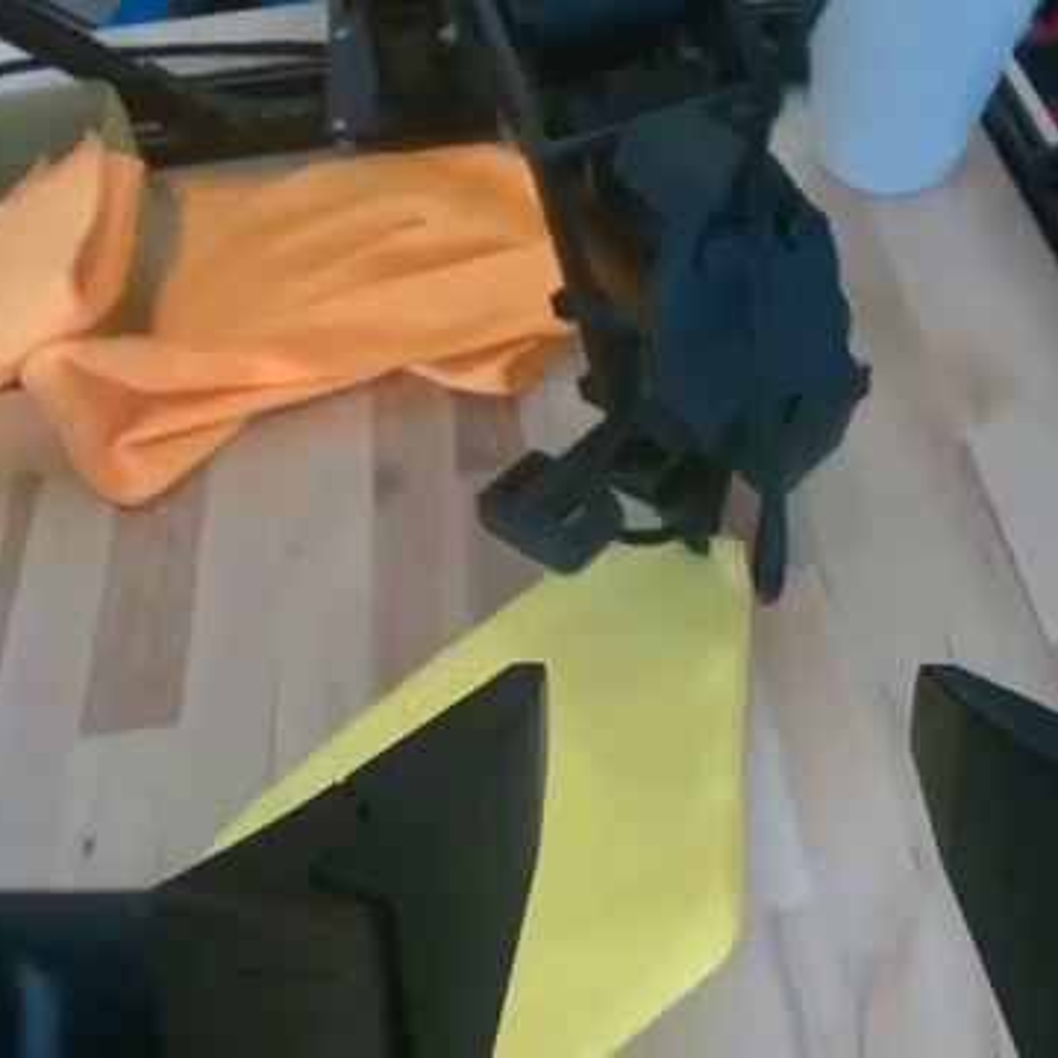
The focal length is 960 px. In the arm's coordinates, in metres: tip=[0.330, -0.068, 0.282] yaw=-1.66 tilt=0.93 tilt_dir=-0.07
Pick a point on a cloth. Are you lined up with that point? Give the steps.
Cloth: at (633, 630)
Going straight down, the gripper lands at: (685, 1009)
Offset right in the picture: about -0.022 m
Offset up in the picture: about 0.154 m
Picture right, in the arm's axes = (cos(yaw), sin(yaw)) = (cos(-1.66), sin(-1.66)) = (-0.089, -0.996)
Picture up, in the arm's axes = (-sin(yaw), cos(yaw)) = (0.996, -0.089)
Move = offset right * picture right + offset up * picture up = -0.022 * (-0.089, -0.996) + 0.154 * (0.996, -0.089) = (0.155, 0.008) m
Goal = tip + move = (0.330, -0.068) + (0.155, 0.008) = (0.485, -0.060) m
Length of the move = sqrt(0.155^2 + 0.008^2) = 0.155 m
Lined up (within 0.02 m)? 0.155 >= 0.02, so no
